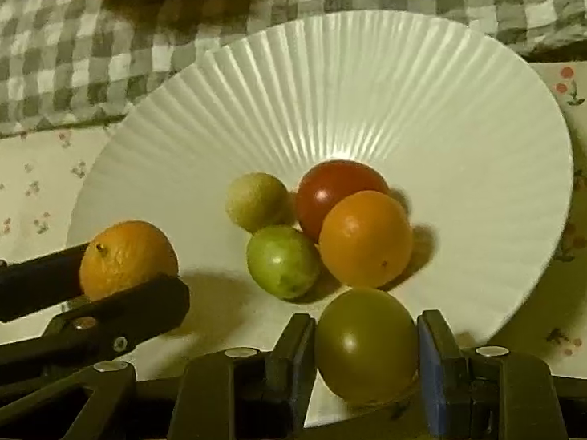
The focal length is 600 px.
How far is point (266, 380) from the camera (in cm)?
10.1
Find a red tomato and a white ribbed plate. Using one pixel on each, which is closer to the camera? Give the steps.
Red tomato: pixel (330, 180), depth ≈ 24.0 cm
White ribbed plate: pixel (415, 97), depth ≈ 27.8 cm
Depths: 24.0 < 27.8
Answer: red tomato
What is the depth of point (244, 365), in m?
0.100
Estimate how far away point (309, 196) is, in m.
0.240
